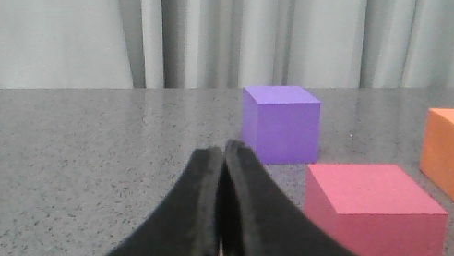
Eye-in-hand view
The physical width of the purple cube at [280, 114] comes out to 8 cm.
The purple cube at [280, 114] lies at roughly 42 cm from the camera.
